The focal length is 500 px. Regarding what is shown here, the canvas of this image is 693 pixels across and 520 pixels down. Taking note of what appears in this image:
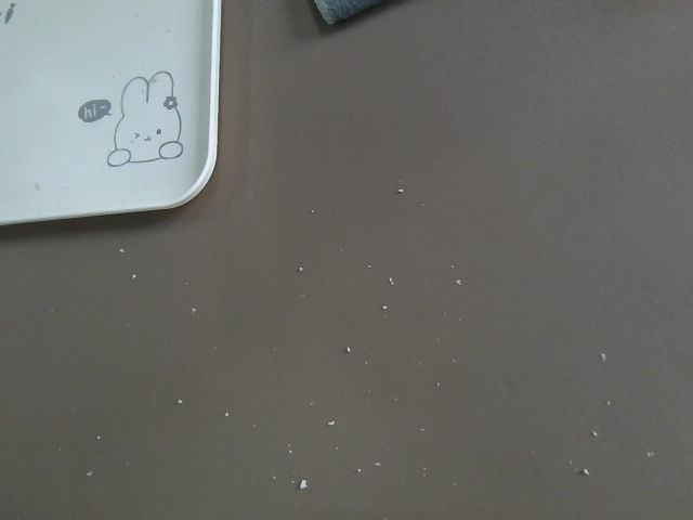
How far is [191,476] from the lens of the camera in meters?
0.294

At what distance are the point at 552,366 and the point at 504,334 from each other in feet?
0.089

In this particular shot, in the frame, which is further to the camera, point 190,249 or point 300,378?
point 190,249

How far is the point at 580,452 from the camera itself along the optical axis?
0.775 feet

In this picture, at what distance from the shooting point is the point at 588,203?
25.1 cm

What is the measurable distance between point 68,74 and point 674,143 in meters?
0.393

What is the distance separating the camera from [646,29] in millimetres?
255

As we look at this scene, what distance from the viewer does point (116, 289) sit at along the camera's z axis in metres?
0.328

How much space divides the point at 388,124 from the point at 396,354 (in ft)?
0.430

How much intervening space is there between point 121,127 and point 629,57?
12.34 inches

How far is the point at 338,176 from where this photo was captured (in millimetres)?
294

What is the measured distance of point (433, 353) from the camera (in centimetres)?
26.3

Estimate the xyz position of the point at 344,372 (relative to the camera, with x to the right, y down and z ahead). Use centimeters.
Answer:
(-0.2, 6.3, 27.5)

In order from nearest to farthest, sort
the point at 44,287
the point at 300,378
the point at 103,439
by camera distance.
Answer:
the point at 300,378 < the point at 103,439 < the point at 44,287

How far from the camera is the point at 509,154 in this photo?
0.266 metres

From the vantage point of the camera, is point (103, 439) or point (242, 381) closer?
point (242, 381)

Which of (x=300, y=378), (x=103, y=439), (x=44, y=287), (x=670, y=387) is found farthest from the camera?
(x=44, y=287)

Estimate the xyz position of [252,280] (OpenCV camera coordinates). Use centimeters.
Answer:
(-5.7, 1.3, 30.0)

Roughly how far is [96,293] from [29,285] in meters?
0.060

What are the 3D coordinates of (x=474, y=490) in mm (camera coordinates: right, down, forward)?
(63, 115, 247)

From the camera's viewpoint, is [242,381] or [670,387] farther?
[242,381]

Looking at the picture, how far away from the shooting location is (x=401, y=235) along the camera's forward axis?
0.277 m

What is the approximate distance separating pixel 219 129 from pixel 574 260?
0.740ft
